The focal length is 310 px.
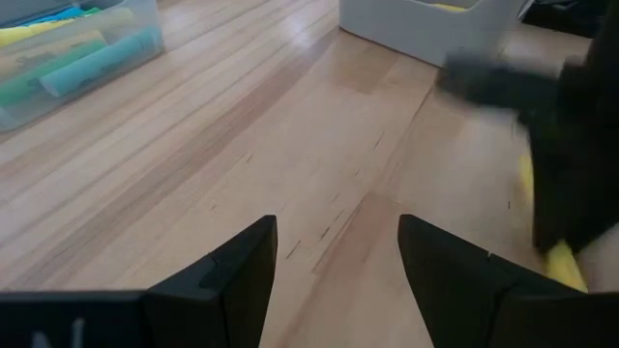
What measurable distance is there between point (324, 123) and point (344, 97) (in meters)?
0.044

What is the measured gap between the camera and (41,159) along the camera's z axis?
0.738ft

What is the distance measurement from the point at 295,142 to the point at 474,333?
0.197 metres

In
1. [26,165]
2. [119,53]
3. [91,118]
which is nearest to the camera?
[26,165]

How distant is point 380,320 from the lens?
0.531ft

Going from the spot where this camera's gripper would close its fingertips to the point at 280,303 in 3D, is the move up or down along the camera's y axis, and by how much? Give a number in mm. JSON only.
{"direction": "down", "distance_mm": 48}

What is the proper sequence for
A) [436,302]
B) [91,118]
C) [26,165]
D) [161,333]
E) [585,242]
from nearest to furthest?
[161,333] → [436,302] → [585,242] → [26,165] → [91,118]

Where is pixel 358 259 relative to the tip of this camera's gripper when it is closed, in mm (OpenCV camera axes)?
(17, 29, 75)

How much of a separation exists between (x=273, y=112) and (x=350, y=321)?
17.9cm

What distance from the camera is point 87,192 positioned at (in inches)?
8.14

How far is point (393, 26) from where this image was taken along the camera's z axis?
0.329 m

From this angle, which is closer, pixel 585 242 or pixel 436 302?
pixel 436 302

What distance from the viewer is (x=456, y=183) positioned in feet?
0.742

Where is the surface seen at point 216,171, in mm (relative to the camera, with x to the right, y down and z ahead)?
(-69, -4, 225)

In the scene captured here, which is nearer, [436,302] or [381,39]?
[436,302]

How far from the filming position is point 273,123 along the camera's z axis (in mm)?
261

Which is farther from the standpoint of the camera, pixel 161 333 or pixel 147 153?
pixel 147 153

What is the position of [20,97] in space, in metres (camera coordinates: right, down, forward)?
(-0.224, -0.061, 0.238)

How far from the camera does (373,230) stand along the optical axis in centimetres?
19.7

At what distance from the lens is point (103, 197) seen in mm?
205

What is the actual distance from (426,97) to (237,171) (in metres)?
0.190

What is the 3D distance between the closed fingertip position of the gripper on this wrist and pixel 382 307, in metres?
0.081

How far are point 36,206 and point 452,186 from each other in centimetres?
27.9

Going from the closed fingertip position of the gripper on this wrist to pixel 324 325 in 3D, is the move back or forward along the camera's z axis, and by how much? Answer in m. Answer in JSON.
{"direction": "forward", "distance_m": 0.050}

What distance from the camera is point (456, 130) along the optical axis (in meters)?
0.266

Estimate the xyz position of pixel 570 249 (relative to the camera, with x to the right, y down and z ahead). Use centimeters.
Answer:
(14.6, 4.1, 17.5)

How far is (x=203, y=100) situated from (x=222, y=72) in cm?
4.8
